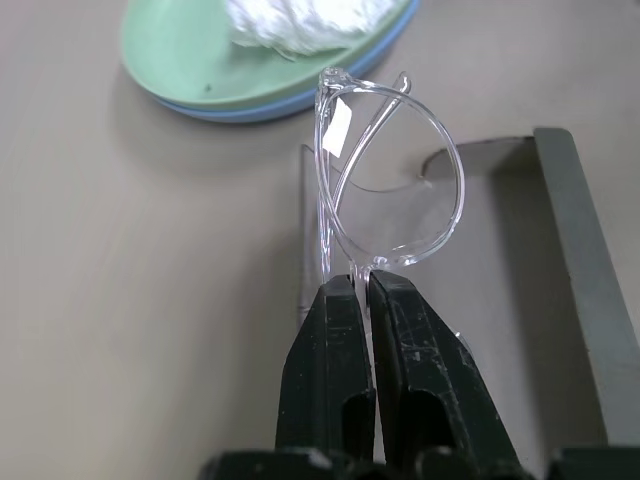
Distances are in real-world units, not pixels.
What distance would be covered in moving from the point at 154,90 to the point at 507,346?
0.218 metres

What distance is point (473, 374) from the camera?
6.3cm

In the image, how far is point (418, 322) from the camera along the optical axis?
7.2cm

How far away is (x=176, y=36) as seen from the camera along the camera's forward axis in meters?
0.248

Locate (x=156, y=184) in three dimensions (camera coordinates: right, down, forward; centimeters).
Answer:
(-9.0, -3.2, 21.8)

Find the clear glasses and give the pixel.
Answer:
[400,214]

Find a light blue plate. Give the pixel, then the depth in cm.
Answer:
[252, 115], 20.0 cm

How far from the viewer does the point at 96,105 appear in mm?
254

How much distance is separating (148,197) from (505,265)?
0.181m

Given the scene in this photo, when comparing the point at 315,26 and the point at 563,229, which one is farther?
the point at 315,26

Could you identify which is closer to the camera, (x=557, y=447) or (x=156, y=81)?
(x=557, y=447)

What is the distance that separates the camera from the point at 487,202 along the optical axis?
161 millimetres

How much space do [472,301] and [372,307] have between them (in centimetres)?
7.6

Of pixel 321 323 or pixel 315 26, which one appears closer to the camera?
pixel 321 323

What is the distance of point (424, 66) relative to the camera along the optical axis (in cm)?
20.1

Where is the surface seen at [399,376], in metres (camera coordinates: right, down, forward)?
(0.013, 0.022, 0.063)

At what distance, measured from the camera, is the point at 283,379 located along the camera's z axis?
64 mm

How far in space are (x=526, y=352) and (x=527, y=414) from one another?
2.1 centimetres

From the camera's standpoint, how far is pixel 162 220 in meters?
0.208
